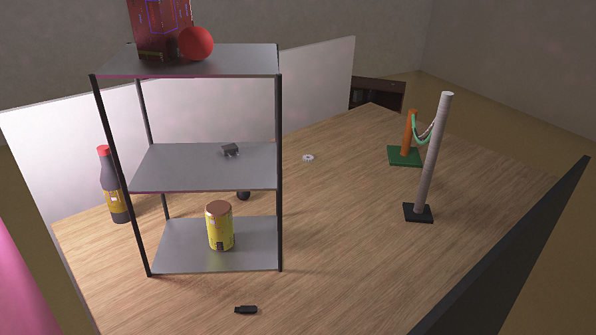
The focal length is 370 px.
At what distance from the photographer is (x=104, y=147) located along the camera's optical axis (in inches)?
37.08

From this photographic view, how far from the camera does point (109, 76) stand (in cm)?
62.6

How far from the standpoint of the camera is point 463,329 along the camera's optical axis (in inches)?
37.77

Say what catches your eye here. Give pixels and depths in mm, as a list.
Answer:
- plug [246, 309]: 809 mm
- can [219, 224]: 901 mm
- charger [229, 149]: 876 mm
- bottle [112, 187]: 974 mm

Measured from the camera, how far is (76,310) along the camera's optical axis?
1800 mm

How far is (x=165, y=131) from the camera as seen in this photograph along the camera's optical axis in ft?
4.309

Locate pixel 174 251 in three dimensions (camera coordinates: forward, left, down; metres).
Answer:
(0.950, 0.316, 0.215)

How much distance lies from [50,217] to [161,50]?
81.9cm

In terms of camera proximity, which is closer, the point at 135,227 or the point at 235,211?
the point at 135,227

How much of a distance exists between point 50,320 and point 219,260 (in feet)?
1.751

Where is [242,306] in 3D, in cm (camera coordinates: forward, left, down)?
(81.5, 12.2, 30.6)

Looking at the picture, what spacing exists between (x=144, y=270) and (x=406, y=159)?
921 millimetres

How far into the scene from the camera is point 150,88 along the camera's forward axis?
1.212 meters

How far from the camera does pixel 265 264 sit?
3.016 ft

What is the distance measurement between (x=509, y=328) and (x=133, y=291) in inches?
68.01

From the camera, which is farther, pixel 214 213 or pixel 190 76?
pixel 214 213

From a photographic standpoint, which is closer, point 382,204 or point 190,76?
point 190,76

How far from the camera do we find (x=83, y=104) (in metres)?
1.097
